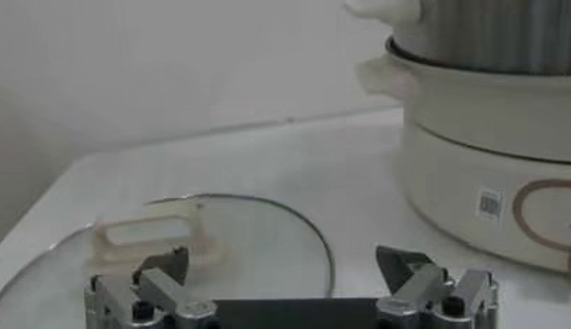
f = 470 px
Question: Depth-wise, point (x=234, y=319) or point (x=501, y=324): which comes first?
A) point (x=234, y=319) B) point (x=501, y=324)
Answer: A) point (x=234, y=319)

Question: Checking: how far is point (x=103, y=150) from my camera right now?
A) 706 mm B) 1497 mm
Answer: A) 706 mm

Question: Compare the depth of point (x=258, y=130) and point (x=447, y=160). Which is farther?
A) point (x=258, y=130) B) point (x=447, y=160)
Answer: A) point (x=258, y=130)

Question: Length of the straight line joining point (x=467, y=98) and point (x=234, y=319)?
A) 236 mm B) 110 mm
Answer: A) 236 mm

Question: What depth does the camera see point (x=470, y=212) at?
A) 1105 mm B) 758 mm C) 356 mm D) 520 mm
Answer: C) 356 mm

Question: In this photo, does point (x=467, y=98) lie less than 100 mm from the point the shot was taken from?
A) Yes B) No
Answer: B) No

